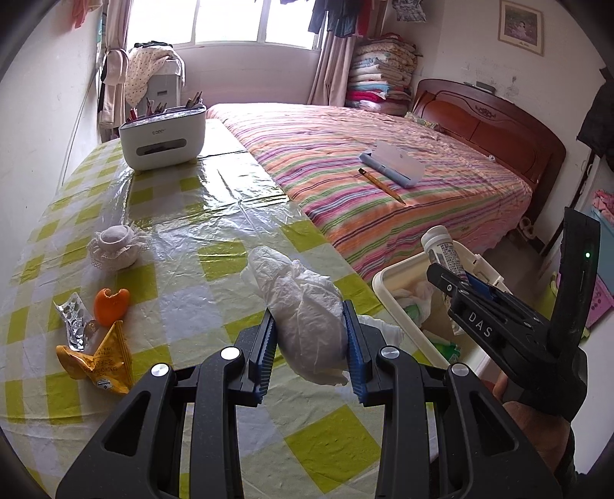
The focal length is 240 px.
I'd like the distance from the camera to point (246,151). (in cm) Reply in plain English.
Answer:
The picture puts point (246,151) at a depth of 53.6 cm.
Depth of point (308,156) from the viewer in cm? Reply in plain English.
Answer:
The camera is separated from point (308,156) by 52.8 cm.
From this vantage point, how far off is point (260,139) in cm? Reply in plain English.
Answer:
The depth of point (260,139) is 63.3 cm.
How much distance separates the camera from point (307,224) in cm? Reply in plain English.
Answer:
The distance from the camera to point (307,224) is 32.4 cm.
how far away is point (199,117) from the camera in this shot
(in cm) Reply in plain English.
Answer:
In camera coordinates, point (199,117) has a depth of 39.3 cm.
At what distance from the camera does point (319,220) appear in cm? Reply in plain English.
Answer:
The camera's distance to point (319,220) comes out to 37.3 cm.
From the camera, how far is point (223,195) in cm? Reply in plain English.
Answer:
The camera is separated from point (223,195) by 36.3 cm.
